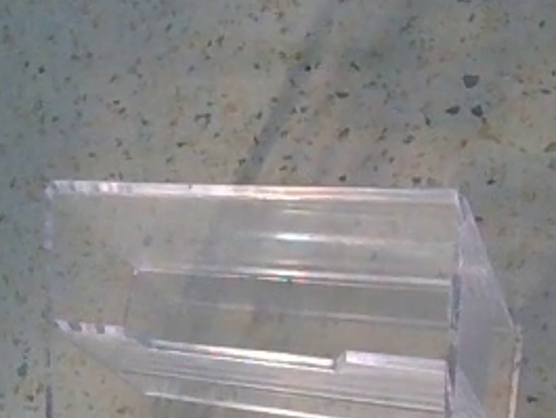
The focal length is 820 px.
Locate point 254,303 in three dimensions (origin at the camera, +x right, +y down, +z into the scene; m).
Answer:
(-0.007, 0.028, 0.241)

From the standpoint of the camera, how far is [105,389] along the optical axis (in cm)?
26.0

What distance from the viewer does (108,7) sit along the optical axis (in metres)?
0.29

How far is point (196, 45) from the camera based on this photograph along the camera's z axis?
0.27 m

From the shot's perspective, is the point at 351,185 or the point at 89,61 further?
the point at 89,61

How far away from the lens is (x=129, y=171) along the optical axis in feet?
0.90

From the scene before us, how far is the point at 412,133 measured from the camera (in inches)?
9.13

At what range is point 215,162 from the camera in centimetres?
25.8

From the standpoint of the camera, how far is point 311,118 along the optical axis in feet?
0.81

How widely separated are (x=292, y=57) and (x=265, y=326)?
81mm

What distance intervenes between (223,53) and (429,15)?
6.6cm

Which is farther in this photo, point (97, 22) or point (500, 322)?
point (97, 22)

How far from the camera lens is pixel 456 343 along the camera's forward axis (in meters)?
0.16

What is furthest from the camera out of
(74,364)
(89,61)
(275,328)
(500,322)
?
(89,61)

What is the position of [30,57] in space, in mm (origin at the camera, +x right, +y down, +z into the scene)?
(-86, -52, 301)

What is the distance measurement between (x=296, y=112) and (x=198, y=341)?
74 millimetres

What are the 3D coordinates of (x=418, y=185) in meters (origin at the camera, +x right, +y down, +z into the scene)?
(0.039, -0.006, 0.228)

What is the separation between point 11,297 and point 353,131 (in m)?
0.13

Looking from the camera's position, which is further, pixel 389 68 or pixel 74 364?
pixel 74 364

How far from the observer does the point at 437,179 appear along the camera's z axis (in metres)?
0.23

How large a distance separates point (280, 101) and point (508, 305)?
0.303ft

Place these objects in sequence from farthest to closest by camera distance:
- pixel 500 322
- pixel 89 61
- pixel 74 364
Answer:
pixel 89 61 > pixel 74 364 > pixel 500 322

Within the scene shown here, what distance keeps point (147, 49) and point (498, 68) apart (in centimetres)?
11.5
